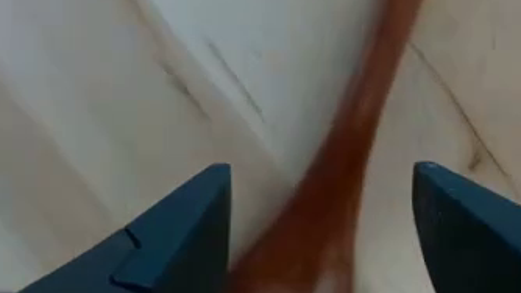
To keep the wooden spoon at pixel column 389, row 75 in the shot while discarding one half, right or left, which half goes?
left
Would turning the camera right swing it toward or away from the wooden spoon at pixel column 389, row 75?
toward
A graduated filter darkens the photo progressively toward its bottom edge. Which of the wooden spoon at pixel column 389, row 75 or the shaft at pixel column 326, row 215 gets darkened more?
the shaft
